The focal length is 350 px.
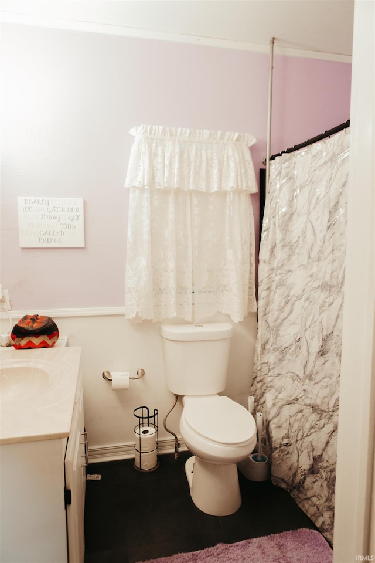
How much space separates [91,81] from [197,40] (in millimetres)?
688

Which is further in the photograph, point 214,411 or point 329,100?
point 329,100

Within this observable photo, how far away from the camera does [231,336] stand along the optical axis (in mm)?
2195

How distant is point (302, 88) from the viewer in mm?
2225

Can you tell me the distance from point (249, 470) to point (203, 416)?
1.69 ft

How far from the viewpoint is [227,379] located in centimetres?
228

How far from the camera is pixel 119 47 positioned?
1.97m

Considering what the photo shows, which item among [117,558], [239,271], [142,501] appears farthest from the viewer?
[239,271]

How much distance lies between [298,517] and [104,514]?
0.95 m

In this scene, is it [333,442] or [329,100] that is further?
[329,100]

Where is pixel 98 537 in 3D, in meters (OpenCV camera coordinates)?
(-0.40, 1.15, 1.56)

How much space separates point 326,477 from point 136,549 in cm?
90

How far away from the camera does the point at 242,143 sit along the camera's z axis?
2.12 meters

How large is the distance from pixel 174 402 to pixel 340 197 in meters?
1.52

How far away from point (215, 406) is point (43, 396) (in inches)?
40.3

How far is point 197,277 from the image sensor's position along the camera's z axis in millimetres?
2125

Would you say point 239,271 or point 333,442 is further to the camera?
point 239,271

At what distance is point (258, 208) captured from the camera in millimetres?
2244

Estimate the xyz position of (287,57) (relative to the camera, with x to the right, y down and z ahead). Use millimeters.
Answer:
(629, -1410, 2186)

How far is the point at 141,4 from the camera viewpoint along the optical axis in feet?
5.91

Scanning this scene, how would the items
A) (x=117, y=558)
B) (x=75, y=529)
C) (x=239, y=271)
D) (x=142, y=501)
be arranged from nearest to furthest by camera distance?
(x=75, y=529) < (x=117, y=558) < (x=142, y=501) < (x=239, y=271)

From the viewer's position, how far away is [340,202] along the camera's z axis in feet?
4.96

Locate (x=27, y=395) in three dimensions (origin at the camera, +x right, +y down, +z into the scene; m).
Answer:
(-0.61, 0.44, 1.33)
